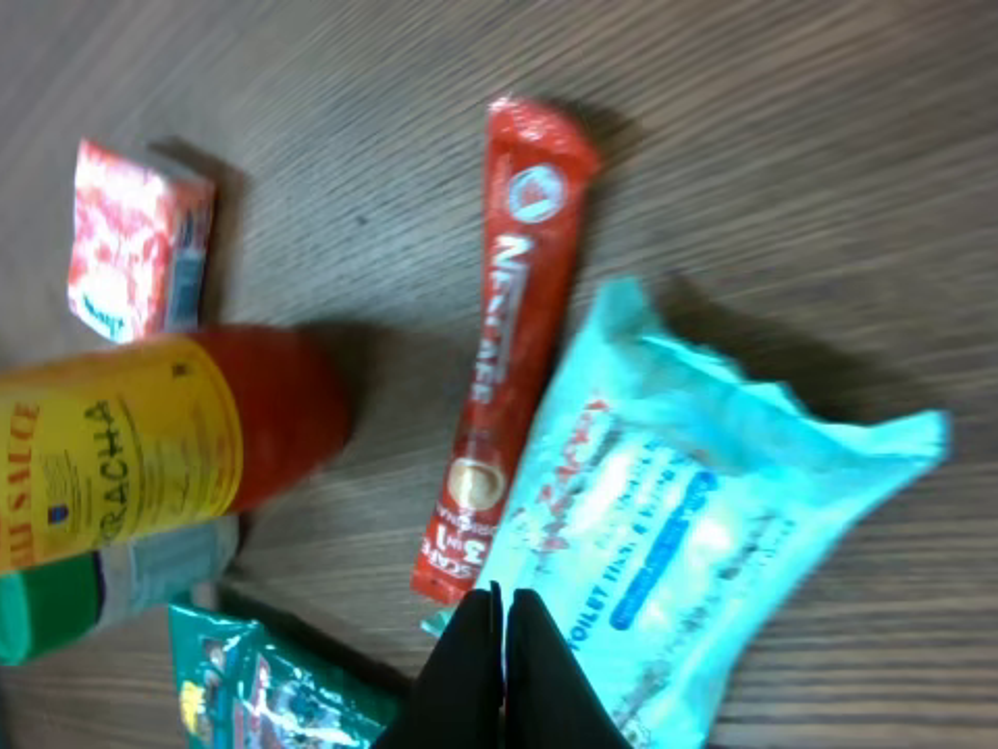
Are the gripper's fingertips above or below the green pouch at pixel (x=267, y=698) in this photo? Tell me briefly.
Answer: In the photo, the gripper's fingertips are above the green pouch at pixel (x=267, y=698).
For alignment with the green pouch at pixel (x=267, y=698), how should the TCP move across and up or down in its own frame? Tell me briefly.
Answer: You'd move 9.3 centimeters left and 15.3 centimeters down.
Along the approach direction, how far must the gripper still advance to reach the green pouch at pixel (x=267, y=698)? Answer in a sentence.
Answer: Only counting the approach direction, the green pouch at pixel (x=267, y=698) is forward of the fingertip plane by 11.3 centimeters.
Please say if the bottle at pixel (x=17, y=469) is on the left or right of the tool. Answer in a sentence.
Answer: To grasp the bottle at pixel (x=17, y=469), the jaws have to slide left.
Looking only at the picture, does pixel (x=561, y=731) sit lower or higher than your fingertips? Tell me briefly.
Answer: In the picture, pixel (x=561, y=731) appears lower than the fingertips.
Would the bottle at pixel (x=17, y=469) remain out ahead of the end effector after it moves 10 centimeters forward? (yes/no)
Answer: no
